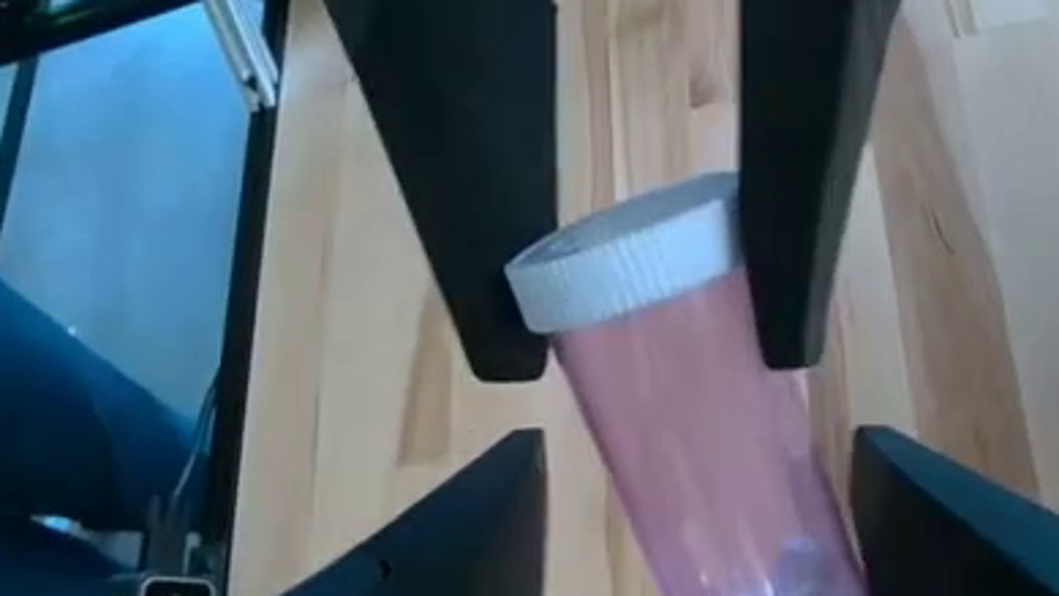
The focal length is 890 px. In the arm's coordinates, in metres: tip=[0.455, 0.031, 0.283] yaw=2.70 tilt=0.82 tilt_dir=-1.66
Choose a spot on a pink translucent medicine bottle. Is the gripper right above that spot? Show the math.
Pink translucent medicine bottle: at (709, 512)
Spot straight below the gripper: (715, 461)
Gap right in the picture: about 0.000 m
Gap up in the picture: about -0.007 m
Picture right, in the arm's axes = (cos(yaw), sin(yaw)) = (cos(2.70), sin(2.70)) = (-0.904, 0.427)
Picture up, in the arm's axes = (-sin(yaw), cos(yaw)) = (-0.427, -0.904)
Move = gap right * picture right + gap up * picture up = 0.000 * (-0.904, 0.427) + (-0.007) * (-0.427, -0.904) = (0.003, 0.006) m
Target = tip + move = (0.455, 0.031) + (0.003, 0.006) = (0.458, 0.037) m
Length of the move = sqrt(0.003^2 + 0.006^2) = 0.007 m
Lined up (within 0.02 m)? 0.007 < 0.02, so yes
